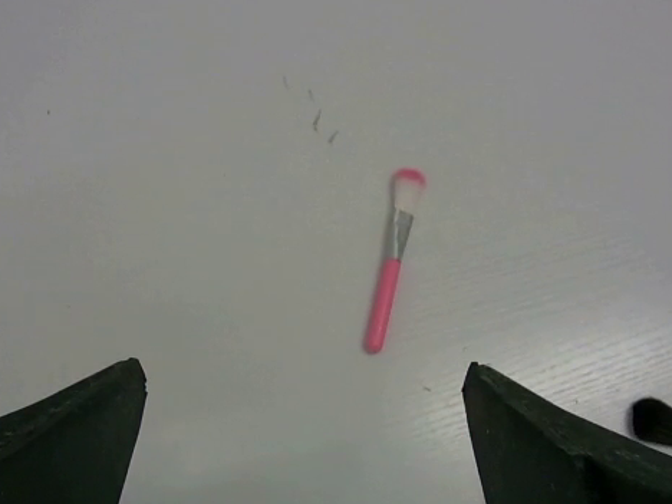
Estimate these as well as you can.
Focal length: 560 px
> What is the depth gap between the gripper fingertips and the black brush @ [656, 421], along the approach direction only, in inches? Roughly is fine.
3
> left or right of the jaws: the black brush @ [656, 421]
right
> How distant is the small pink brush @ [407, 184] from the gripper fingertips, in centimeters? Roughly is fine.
25
